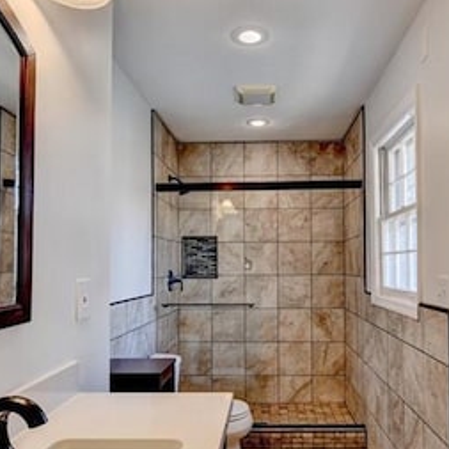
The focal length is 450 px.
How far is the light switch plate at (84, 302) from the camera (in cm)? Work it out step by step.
Endpoints: (83, 278), (82, 321)
Physical span ~ 14.7 cm
Apparent span = sqrt((83 - 82)**2 + (321 - 278)**2) = 43 px
Distance from the camera = focal length * physical span / apparent span = 450 * 14.7 / 43 = 153.8 cm
